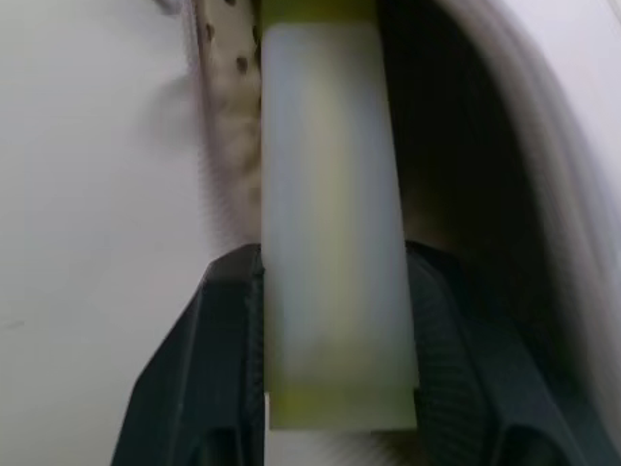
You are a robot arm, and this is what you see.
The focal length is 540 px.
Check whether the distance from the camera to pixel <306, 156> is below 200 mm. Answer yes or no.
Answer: Yes.
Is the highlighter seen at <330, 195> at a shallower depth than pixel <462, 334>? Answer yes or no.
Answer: No.
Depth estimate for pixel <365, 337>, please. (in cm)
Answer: I'd estimate 8.1 cm.
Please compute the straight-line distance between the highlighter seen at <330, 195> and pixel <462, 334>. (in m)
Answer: Close to 0.033 m.
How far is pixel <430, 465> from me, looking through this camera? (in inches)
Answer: Pixel <430, 465> sits about 3.0 in away.
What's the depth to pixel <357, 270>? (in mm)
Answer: The depth is 84 mm.
